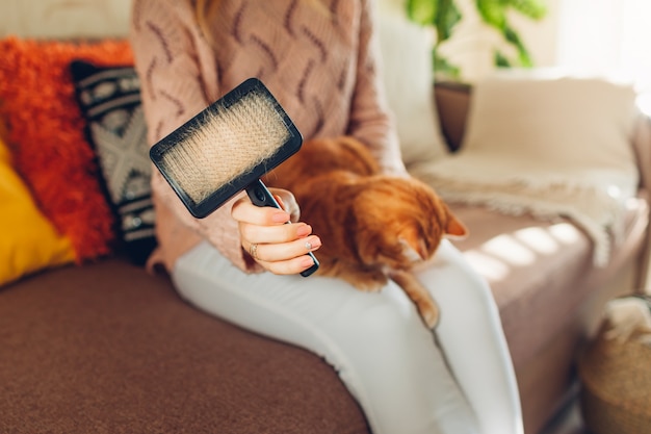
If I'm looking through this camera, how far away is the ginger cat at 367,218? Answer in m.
1.42 metres.
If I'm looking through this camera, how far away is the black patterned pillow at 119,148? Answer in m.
1.75 metres.
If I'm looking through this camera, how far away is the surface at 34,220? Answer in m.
1.70 metres.
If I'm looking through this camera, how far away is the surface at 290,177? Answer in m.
1.55 metres.
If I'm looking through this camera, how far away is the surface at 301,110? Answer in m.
1.69 metres.
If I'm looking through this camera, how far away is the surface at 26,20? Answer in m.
1.92 metres.
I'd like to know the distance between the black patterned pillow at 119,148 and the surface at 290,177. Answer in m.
0.41 metres.
